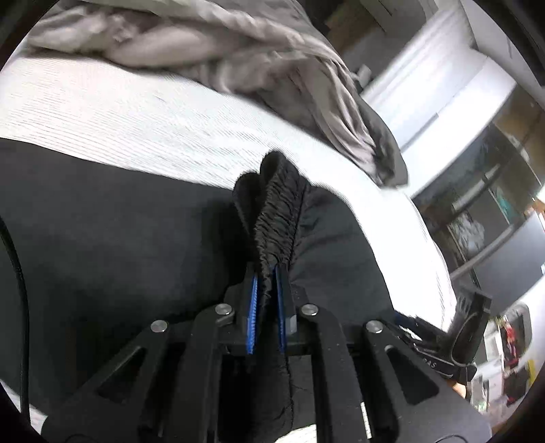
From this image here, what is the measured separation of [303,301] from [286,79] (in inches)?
24.30

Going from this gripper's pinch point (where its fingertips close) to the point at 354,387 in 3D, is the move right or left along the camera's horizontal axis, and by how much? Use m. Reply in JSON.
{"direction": "right", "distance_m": 0.024}

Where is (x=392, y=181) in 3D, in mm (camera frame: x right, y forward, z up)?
(521, 760, 151)

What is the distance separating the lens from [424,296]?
1.473 feet

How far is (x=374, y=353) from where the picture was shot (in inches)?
2.04

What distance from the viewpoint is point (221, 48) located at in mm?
387

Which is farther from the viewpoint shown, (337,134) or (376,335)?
(337,134)

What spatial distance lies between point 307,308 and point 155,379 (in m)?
0.06

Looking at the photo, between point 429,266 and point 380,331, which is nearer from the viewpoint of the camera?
point 380,331

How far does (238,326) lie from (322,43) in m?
0.70

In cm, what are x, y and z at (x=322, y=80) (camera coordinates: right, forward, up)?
(15.5, 48.3, 38.1)

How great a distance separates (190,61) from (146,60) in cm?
11.4

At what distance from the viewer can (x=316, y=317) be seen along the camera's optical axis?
72mm

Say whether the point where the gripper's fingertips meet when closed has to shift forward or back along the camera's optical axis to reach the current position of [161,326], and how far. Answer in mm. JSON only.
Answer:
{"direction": "back", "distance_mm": 66}

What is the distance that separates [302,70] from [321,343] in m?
0.61

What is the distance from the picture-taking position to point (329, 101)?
1.766 ft

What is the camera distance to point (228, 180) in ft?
1.01

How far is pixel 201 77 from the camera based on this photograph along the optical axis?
457 mm

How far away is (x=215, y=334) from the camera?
62 millimetres

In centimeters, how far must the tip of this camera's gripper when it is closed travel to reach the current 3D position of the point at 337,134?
64.8

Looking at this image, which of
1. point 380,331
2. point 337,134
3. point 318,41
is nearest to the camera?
point 380,331

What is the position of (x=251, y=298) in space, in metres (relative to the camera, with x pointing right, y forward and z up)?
(-0.006, 0.088, -0.035)

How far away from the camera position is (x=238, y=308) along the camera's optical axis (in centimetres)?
7.9

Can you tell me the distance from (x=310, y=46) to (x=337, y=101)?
190mm

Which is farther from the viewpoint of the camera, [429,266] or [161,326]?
[429,266]

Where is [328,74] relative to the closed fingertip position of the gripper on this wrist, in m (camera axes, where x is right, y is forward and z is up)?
(0.173, 0.345, 0.436)

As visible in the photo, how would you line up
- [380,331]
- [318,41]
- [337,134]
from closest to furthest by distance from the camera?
[380,331]
[318,41]
[337,134]
